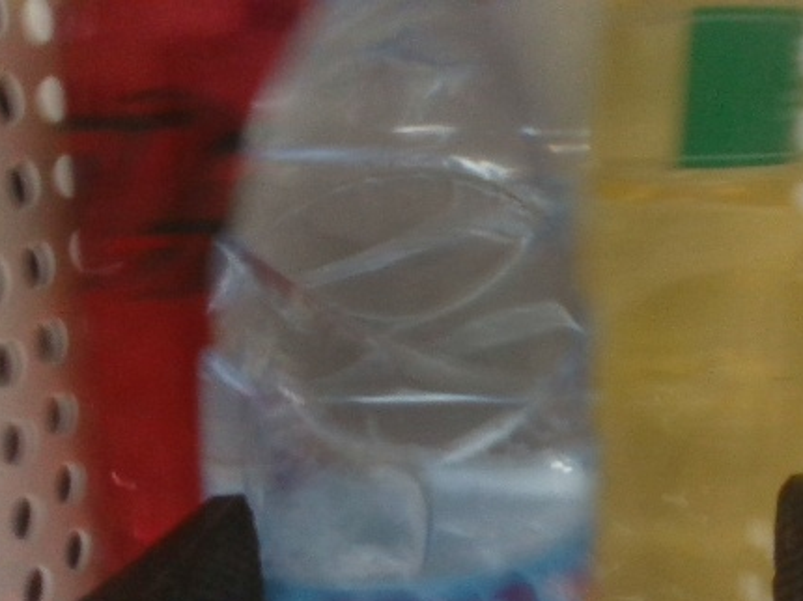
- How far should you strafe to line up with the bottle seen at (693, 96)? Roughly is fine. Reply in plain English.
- About 5 cm right.
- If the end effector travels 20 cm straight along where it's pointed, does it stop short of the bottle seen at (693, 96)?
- No.
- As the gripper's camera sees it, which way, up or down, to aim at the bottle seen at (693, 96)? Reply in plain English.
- Direction: up.
